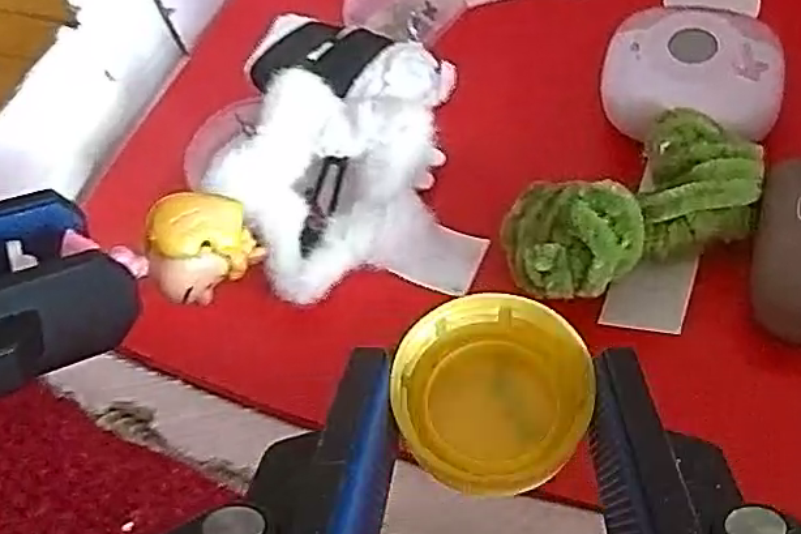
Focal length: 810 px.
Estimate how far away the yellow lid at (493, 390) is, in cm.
12.0
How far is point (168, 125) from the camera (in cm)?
26.1
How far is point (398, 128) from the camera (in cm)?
21.5
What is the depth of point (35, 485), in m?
0.19
